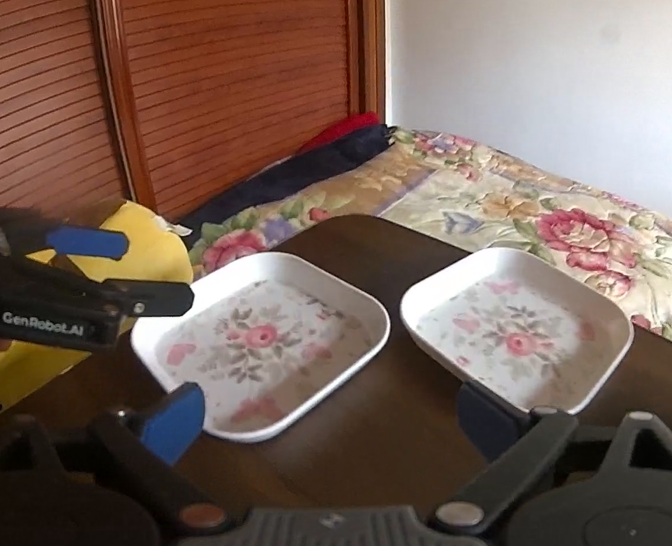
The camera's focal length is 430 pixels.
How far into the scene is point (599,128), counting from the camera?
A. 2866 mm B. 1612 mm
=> B
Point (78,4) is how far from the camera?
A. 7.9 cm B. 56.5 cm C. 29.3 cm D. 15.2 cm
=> B
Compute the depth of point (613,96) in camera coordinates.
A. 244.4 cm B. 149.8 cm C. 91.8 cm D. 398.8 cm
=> B
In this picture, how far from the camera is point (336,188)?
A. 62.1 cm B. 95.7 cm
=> B
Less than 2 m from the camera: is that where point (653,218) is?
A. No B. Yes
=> B
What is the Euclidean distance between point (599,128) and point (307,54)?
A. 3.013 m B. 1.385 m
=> B
